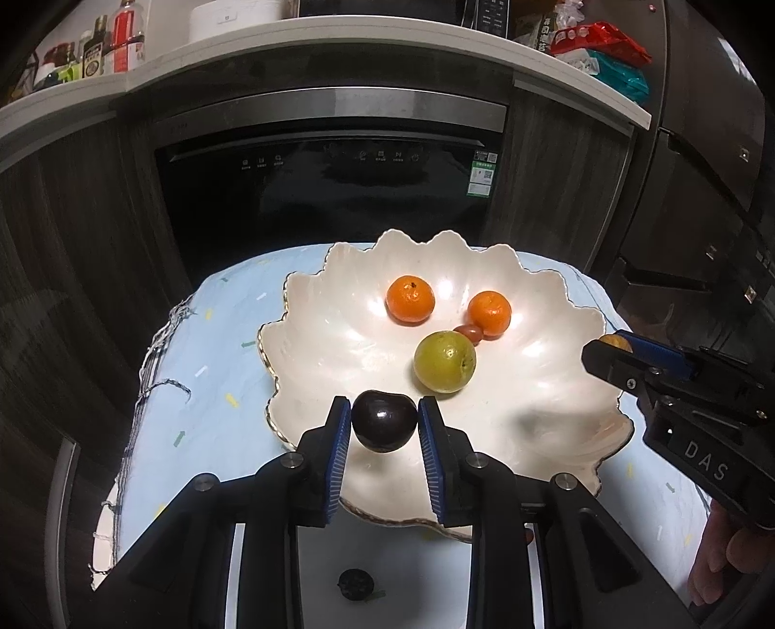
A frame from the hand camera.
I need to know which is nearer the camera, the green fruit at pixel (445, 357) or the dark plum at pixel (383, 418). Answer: The dark plum is nearer the lens.
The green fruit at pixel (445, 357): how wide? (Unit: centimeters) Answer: Close to 4.8 cm.
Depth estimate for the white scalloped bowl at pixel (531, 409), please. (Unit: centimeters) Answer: 22.1 cm or so.
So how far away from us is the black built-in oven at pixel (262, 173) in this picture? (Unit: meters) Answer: I'd say 0.398 m.
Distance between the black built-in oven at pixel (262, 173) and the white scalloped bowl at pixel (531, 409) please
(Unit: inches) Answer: approx 19.0 in
